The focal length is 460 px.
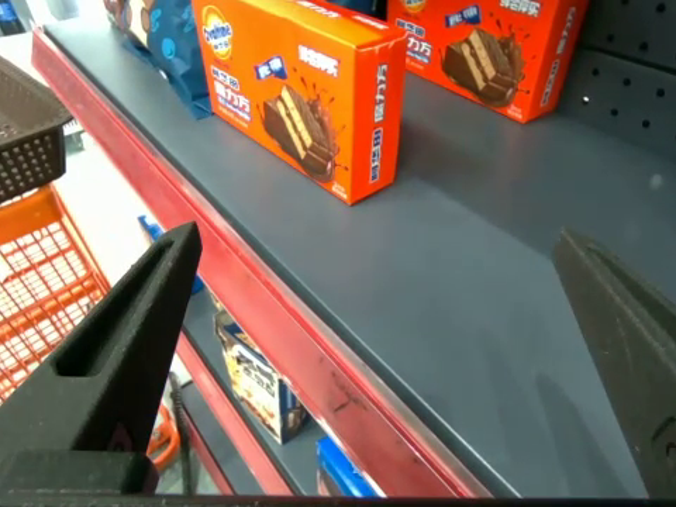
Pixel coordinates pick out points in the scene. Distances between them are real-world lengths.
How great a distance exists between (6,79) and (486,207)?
59.6 cm

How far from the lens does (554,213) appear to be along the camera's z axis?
31.1 cm

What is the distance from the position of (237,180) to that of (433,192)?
14.1cm

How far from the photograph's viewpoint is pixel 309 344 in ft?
0.883

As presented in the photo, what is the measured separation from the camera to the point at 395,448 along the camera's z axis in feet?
0.740

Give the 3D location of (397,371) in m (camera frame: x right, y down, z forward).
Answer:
(0.030, 0.059, 0.233)

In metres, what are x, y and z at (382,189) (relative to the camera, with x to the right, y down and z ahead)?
(0.032, -0.046, 0.331)

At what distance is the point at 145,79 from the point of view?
0.459 metres

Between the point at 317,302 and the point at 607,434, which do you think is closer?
the point at 607,434

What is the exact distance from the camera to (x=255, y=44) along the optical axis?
31.9 cm

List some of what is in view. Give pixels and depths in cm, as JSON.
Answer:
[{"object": "shelf", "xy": [464, 282], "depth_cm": 27.0}]

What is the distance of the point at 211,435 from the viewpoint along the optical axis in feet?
3.107

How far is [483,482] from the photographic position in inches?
7.87

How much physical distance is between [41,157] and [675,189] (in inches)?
23.55

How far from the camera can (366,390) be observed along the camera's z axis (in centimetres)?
23.6

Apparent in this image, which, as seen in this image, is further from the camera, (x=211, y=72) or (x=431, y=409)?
(x=211, y=72)

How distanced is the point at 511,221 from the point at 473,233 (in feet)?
0.096

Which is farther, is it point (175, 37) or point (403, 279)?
point (175, 37)
